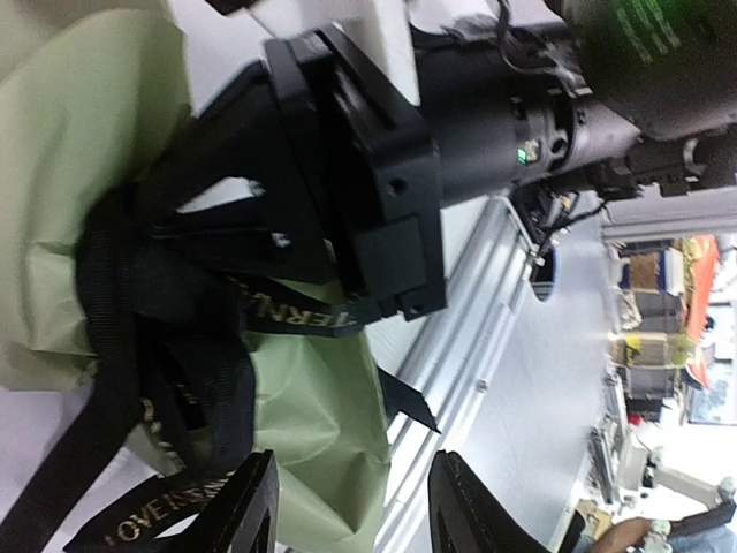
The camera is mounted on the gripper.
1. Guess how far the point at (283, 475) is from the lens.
Approximately 14.6 centimetres.
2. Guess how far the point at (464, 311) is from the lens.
Approximately 31.8 centimetres.
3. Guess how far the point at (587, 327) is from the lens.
Approximately 55.1 centimetres.
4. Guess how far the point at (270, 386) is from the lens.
Approximately 16.7 centimetres.
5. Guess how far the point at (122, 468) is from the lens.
Approximately 15.2 centimetres.
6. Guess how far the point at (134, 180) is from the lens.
Approximately 11.6 centimetres.
